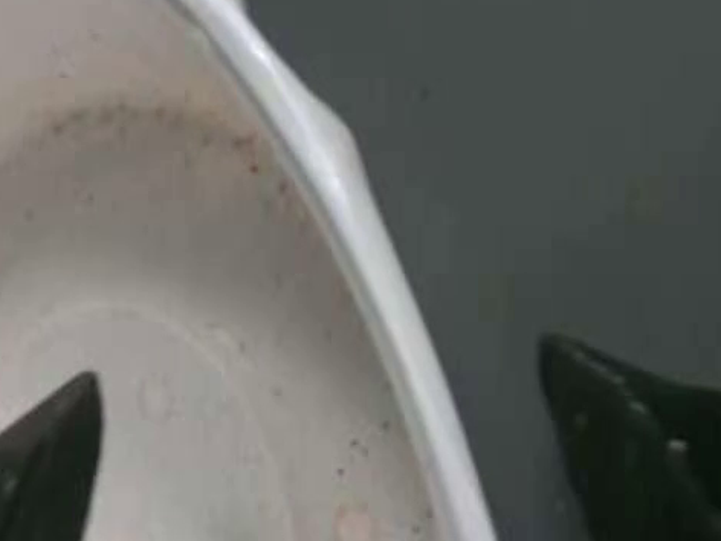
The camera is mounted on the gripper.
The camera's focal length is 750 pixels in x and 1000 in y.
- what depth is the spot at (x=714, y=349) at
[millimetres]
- I'd estimate 176 mm.
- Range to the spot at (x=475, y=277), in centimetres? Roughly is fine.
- It's about 19 cm away.
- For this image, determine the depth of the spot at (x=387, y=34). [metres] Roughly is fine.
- Roughly 0.19 m from the viewpoint.
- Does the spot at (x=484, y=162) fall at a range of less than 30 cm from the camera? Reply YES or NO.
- YES.
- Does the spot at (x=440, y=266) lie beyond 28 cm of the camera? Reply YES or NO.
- NO.
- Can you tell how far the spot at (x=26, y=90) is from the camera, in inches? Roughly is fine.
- About 7 in.
